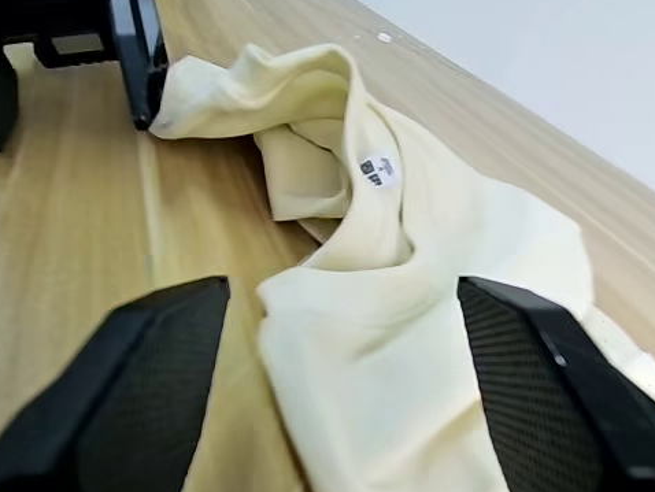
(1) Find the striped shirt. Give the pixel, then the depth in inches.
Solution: I don't see any striped shirt in this image.
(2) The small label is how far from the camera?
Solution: 7.6 in
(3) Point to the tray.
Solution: No tray in view, so I can't say.
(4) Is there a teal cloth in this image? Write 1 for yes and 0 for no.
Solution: 0
